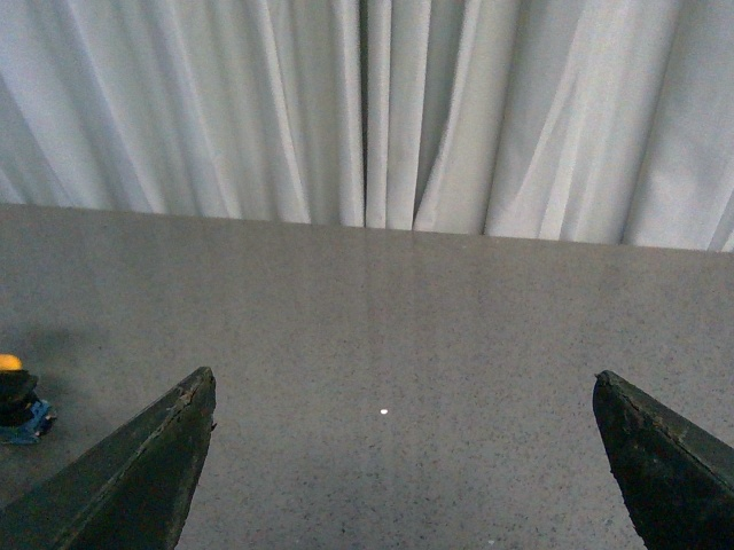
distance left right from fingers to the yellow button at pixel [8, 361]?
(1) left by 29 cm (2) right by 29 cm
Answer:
(1) left by 29 cm
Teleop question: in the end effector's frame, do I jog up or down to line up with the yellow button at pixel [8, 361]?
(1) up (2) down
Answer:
(2) down
